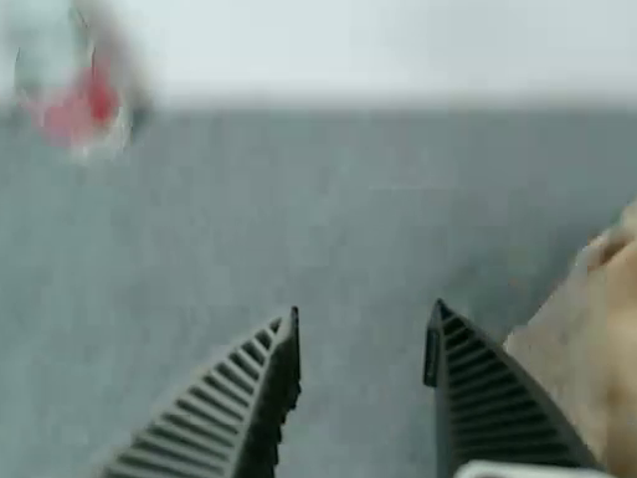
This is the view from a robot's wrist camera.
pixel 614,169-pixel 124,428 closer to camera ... pixel 124,428
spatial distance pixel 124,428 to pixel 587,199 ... 35.0 centimeters
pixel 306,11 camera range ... 42.6 centimeters
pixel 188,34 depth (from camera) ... 45.3 centimeters
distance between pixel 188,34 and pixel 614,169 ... 35.0 centimeters
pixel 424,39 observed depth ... 43.8 centimeters
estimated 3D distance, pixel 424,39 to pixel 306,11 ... 9.5 centimeters
